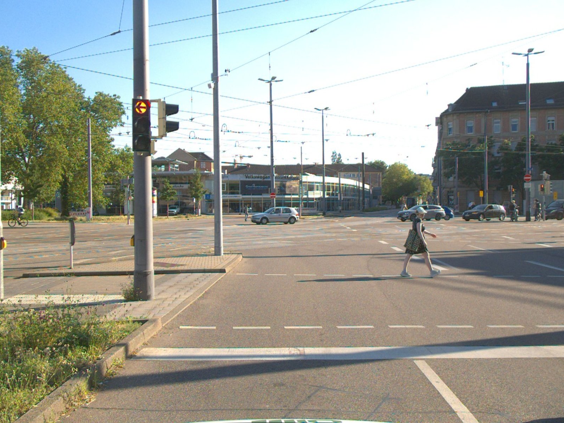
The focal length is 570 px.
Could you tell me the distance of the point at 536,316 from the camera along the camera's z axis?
8.46 metres

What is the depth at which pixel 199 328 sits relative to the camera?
7.28m

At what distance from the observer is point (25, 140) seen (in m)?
63.3

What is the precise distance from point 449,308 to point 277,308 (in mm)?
2734

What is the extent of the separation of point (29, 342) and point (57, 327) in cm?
30

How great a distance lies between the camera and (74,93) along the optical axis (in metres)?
73.0

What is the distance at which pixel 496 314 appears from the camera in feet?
28.1

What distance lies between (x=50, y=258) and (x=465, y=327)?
530 inches

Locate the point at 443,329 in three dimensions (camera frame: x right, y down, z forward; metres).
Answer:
(2.11, 1.46, 7.48)

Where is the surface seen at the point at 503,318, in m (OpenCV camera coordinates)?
(3.15, 1.46, 8.20)

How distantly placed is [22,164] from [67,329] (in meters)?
71.1

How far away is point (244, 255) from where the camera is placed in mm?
17671

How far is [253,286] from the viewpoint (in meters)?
11.2

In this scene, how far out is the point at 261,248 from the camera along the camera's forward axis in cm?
2056

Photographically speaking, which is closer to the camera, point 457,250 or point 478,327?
point 478,327

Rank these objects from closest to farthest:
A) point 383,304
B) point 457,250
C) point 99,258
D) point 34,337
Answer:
point 34,337 → point 383,304 → point 99,258 → point 457,250

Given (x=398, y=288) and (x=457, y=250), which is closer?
(x=398, y=288)

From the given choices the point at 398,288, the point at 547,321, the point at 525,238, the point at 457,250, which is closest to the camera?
the point at 547,321

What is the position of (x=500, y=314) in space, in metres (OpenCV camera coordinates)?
(3.24, 1.46, 8.55)

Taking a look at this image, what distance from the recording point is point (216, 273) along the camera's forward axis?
13.1 metres

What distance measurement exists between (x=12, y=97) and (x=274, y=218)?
31234 mm

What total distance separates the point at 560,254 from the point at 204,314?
16050 millimetres

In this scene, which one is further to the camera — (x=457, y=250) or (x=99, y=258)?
(x=457, y=250)
